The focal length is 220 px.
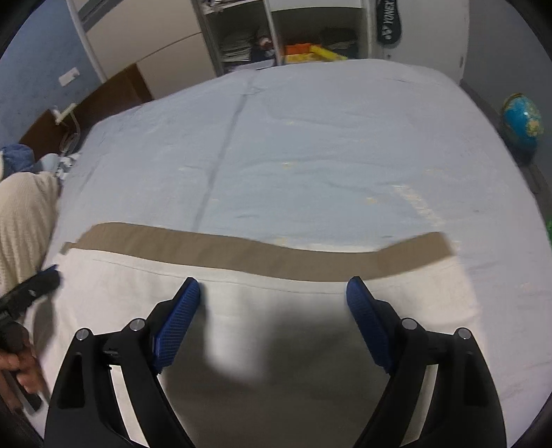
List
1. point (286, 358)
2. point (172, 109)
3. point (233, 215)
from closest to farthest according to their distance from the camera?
point (286, 358) < point (233, 215) < point (172, 109)

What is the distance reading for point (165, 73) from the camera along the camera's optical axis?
98.4 cm

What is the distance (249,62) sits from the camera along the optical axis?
1.187m

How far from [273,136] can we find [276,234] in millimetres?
195

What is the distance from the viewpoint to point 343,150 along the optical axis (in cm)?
29.7

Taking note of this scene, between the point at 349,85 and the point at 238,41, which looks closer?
the point at 349,85

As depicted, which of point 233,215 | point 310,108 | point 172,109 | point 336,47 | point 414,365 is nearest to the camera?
point 414,365

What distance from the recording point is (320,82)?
438 millimetres

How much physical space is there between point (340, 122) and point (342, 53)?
1.262 m

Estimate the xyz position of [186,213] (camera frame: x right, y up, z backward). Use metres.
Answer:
(-0.129, 0.015, -0.295)

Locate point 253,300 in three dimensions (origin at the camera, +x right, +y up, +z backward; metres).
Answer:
(-0.013, -0.044, -0.119)

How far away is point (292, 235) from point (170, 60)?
54.36 inches

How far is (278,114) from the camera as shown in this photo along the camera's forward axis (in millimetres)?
391

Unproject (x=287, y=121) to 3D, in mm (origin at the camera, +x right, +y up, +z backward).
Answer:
(22, 192, -370)

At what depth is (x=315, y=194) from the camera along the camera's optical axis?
0.264 m

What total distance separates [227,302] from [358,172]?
0.233 m

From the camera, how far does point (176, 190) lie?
0.330 metres

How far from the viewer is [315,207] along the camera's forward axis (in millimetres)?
253

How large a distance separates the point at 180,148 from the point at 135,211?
163 millimetres

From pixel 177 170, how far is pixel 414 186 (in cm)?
38.8

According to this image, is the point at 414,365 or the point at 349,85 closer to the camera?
the point at 414,365

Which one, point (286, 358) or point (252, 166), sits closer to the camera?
point (286, 358)

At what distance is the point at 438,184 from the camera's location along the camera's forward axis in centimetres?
23.0
